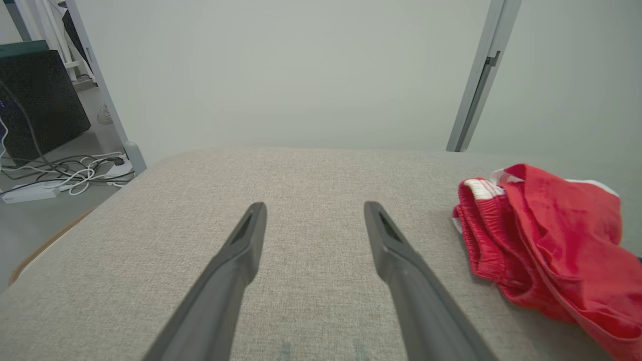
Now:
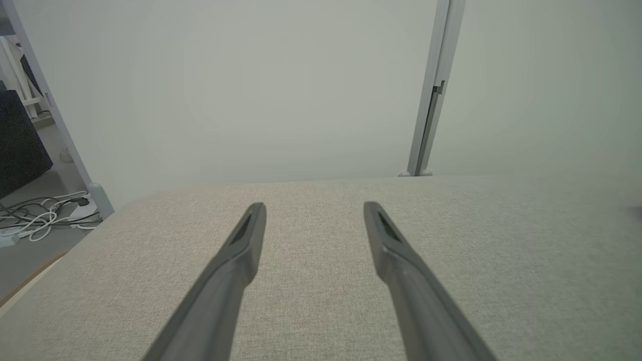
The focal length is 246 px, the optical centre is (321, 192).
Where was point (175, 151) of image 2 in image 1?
[209, 113]
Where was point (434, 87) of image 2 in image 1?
[488, 58]
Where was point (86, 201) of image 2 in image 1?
[122, 161]
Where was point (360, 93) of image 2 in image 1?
[404, 60]
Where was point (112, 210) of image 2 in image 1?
[145, 168]
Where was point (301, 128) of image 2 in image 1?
[337, 96]
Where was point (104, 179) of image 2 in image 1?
[139, 138]
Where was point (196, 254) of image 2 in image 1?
[234, 207]
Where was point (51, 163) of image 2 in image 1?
[89, 124]
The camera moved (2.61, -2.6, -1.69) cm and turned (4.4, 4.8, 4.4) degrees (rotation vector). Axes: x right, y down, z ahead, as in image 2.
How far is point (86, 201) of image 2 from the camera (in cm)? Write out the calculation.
In image 1: (122, 161)
Lens distortion: too large to triangulate
Estimated depth: about 98.1 cm
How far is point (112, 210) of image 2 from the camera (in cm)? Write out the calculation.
In image 1: (145, 168)
Lens distortion: too large to triangulate
Estimated depth: about 76.8 cm
